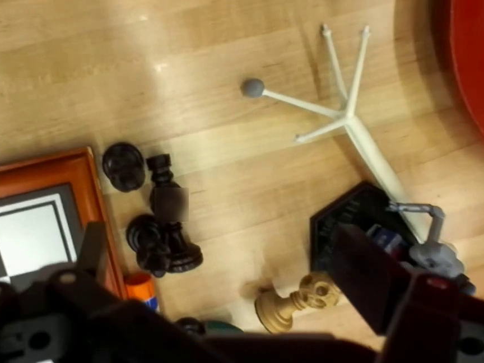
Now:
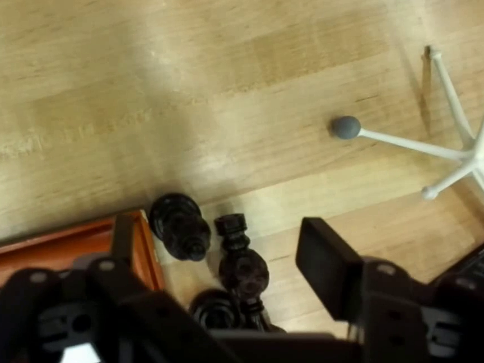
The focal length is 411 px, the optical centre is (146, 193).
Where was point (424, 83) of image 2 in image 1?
[318, 55]
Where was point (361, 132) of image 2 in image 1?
[264, 92]
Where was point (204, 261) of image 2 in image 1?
[139, 192]
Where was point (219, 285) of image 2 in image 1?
[149, 211]
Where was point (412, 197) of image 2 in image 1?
[303, 147]
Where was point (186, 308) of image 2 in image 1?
[124, 228]
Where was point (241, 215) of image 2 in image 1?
[168, 155]
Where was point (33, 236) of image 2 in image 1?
out of view
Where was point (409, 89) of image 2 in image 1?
[305, 59]
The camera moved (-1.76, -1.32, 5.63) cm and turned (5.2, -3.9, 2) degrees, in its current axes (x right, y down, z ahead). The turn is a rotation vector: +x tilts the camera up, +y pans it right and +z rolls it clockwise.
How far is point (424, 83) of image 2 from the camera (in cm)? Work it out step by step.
In image 1: (318, 55)
Lens distortion: small
With the camera's turn undone = (318, 55) rotated by (-5.2, 3.9, -2) degrees = (342, 85)
Parallax in x = 342 - 424 = -82 px
Pixels from centre = 342 - 146 = 196 px
Depth = (focal length * move right - pixels from centre * move ahead) / parallax = (411 * (-1.76) - 196 * 5.63) / (-82) = (-723.36 - 1103.48) / (-82) = -1826.84 / (-82) = 22.3 cm
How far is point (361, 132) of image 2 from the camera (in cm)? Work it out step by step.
In image 1: (264, 92)
Lens distortion: small
With the camera's turn undone = (264, 92) rotated by (-5.2, 3.9, -2) degrees = (289, 125)
Parallax in x = 289 - 361 = -72 px
Pixels from centre = 289 - 146 = 143 px
Depth = (focal length * move right - pixels from centre * move ahead) / parallax = (411 * (-1.76) - 143 * 5.63) / (-72) = (-723.36 - 805.09) / (-72) = -1528.45 / (-72) = 21.2 cm
